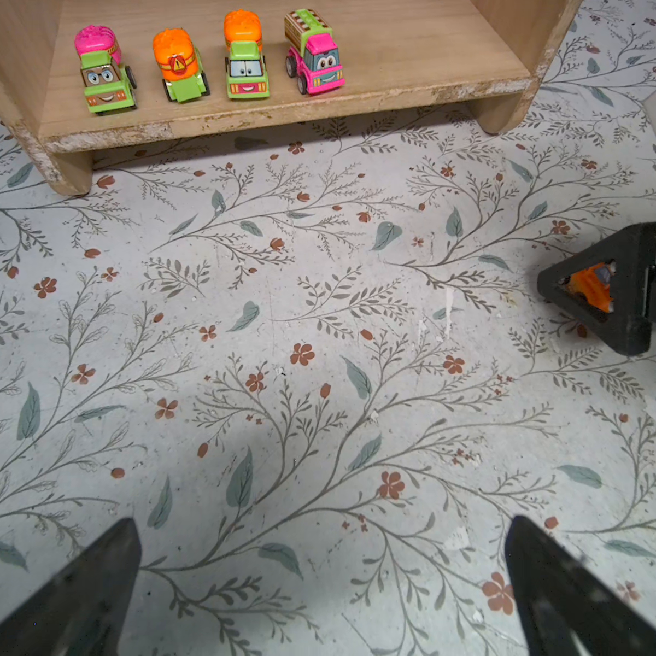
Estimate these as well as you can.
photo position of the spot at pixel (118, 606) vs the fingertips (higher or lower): lower
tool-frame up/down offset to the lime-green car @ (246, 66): up: 124 millimetres
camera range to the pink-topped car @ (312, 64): 258 millimetres
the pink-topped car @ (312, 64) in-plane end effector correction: left: 3 millimetres, up: 126 millimetres
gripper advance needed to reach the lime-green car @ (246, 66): 240 millimetres
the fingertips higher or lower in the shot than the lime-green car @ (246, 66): lower
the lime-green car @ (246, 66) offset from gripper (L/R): left: 48 millimetres
